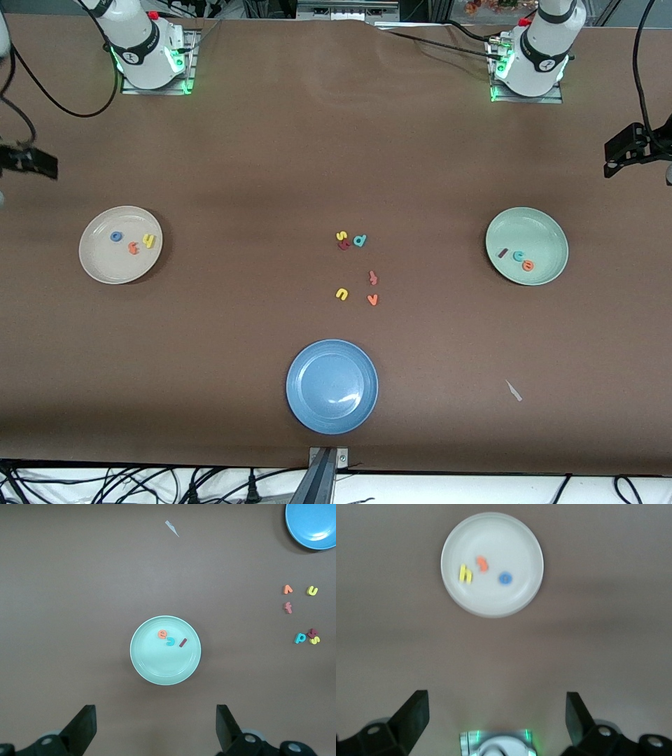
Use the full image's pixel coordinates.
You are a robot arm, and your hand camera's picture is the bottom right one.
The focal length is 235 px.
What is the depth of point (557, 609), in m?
0.514
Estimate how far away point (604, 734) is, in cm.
10.1
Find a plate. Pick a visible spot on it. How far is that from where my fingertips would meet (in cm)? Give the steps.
Where the fingertips would meet: at (499, 696), depth ≈ 16.4 cm
Plate: at (519, 595), depth ≈ 48.8 cm
Forward = object depth - fingertip depth = 48.8 - 16.4 = 32.4 cm
Right of the fingertips ≈ 2.1 cm
Down from the fingertips ≈ -9.3 cm
Total distance = √(forward² + right² + down²) = √(32.4² + 2.1² + (-9.3)²) = 33.8 cm
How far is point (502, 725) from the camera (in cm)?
61.9
